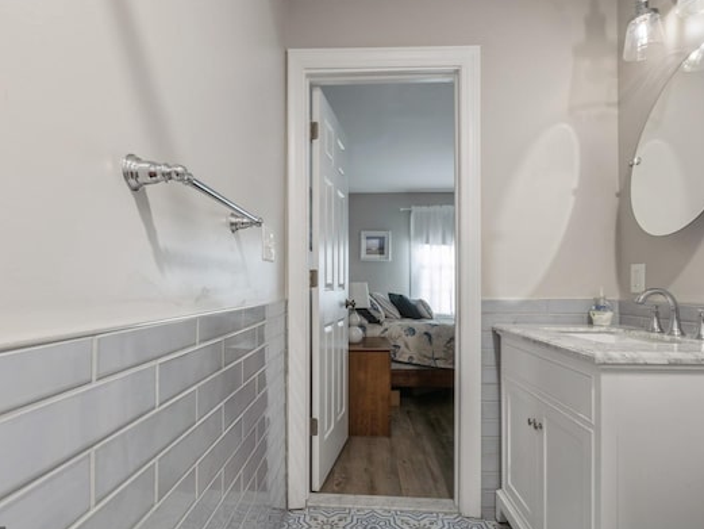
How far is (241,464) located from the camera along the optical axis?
3.99ft

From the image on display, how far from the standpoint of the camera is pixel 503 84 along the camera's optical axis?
6.55 feet

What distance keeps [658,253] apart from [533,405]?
78 centimetres

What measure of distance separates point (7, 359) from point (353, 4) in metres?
2.09

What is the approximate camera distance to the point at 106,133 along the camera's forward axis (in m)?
0.63

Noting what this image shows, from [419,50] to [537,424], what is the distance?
1.65 meters

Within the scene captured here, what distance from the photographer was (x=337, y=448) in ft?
8.14

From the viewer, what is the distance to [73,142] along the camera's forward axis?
0.56 m

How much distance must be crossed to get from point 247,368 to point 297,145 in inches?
44.1

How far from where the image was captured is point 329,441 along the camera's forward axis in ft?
7.46

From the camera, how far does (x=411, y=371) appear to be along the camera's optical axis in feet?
12.5

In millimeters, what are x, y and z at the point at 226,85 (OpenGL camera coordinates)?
(-346, 490, -1175)

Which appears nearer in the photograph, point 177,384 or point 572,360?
point 177,384

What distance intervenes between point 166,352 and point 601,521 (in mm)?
1171

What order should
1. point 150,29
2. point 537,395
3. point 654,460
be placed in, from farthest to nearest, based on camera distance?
point 537,395 > point 654,460 > point 150,29

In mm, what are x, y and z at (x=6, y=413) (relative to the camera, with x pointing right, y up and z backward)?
(-355, -152, -430)

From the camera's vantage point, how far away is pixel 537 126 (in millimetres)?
1983

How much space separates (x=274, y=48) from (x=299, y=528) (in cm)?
203

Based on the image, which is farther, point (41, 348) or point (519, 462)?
point (519, 462)

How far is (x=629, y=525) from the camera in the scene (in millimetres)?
1118

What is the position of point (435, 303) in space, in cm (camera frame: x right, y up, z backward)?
(120, -57, -618)

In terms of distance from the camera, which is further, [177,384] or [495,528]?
[495,528]

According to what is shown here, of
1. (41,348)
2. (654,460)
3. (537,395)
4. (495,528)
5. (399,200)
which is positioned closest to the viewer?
(41,348)
